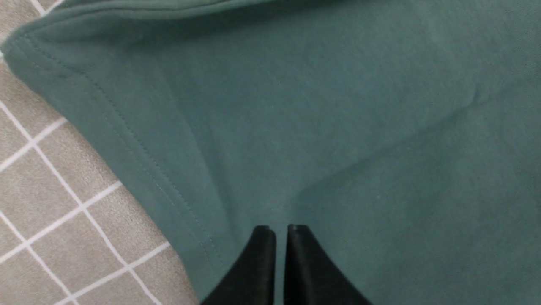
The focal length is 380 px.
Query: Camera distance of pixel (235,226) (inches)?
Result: 7.3 inches
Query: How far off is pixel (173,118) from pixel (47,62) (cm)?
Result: 6.0 centimetres
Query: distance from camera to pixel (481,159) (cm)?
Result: 16.4 centimetres
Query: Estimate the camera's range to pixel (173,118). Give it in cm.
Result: 17.7 centimetres
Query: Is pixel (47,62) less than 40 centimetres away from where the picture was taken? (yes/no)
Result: Yes
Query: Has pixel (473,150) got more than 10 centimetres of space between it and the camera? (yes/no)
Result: Yes
